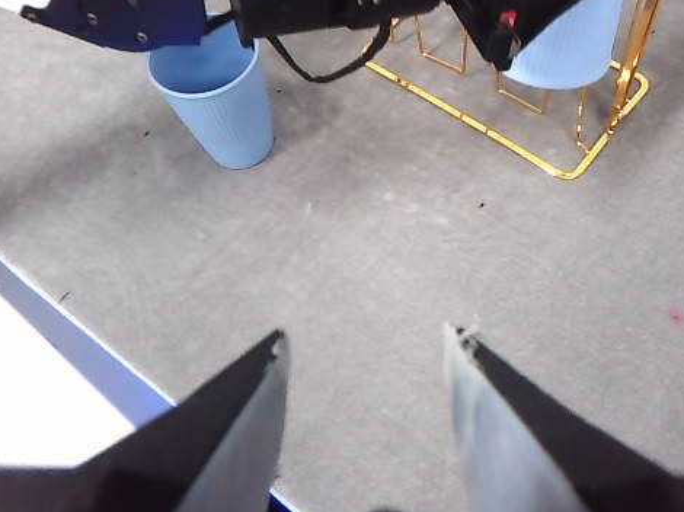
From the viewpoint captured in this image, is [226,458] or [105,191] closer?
[226,458]

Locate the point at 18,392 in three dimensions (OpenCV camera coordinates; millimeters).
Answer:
(-230, 97, 491)

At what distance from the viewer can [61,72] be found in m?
0.629

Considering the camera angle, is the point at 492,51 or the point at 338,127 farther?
the point at 338,127

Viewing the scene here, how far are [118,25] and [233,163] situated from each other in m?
0.235

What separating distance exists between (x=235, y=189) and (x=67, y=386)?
190 mm

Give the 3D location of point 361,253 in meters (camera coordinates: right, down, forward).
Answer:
(0.015, -0.002, 0.502)

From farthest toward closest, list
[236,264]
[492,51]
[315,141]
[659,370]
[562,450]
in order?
[315,141] > [236,264] > [659,370] > [492,51] > [562,450]

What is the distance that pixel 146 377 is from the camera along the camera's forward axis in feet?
1.579

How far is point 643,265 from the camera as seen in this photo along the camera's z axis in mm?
465

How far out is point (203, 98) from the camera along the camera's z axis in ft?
1.494

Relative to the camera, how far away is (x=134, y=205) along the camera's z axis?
1.803 feet

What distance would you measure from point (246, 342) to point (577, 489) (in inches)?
16.56

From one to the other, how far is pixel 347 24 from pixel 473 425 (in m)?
0.262

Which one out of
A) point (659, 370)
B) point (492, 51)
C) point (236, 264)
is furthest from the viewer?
point (236, 264)

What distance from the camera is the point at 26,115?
0.609 meters

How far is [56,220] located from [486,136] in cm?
36.1

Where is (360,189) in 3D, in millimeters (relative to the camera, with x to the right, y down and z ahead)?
(15, -54, 528)

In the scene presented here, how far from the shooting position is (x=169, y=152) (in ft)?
1.872

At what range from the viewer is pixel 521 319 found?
46.2 cm

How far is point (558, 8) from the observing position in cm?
31.9

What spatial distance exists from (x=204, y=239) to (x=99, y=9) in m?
0.244
